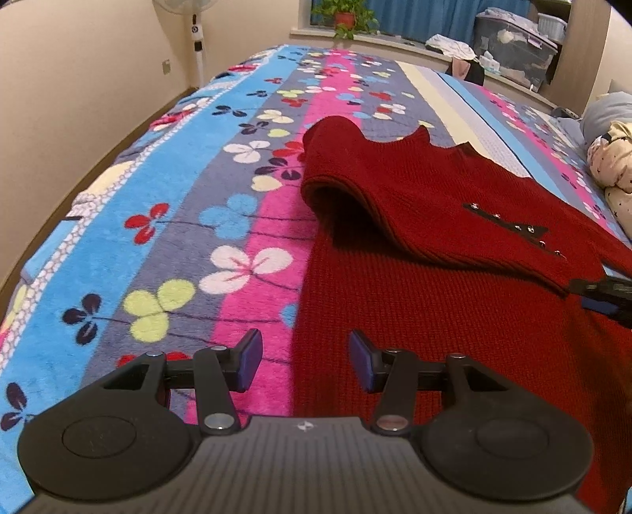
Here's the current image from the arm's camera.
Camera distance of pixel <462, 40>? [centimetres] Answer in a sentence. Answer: Pixel <462, 40> sits 163.9 centimeters from the camera.
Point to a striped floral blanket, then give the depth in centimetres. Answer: <177, 221>, 30.0 centimeters
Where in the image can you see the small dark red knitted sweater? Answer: <454, 284>
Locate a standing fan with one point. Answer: <198, 44>
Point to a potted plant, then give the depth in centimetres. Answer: <345, 17>, 144.3 centimeters
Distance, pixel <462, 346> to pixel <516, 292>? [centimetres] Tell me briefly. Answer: Straight-line distance, pixel <462, 346> to pixel <516, 292>: 10.9 centimeters.
